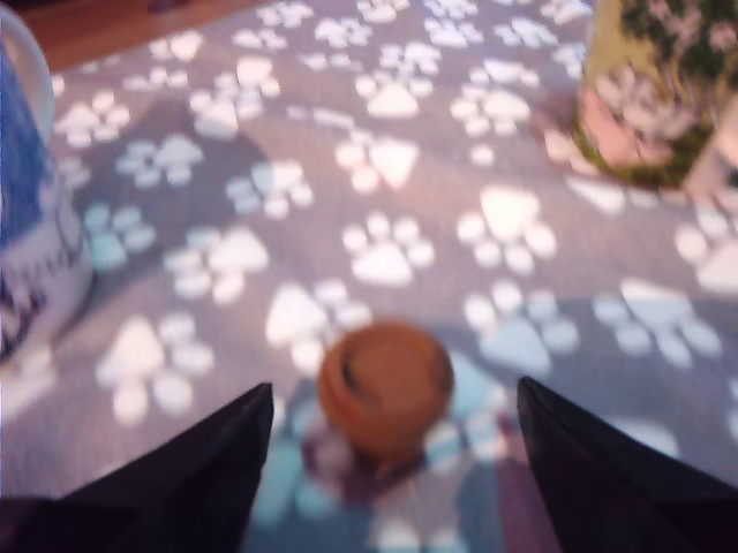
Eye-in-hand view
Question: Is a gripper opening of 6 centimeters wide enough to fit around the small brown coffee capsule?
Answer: yep

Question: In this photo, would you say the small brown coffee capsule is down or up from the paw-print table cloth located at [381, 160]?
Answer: down

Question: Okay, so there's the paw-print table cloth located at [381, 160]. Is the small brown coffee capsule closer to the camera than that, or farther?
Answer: closer

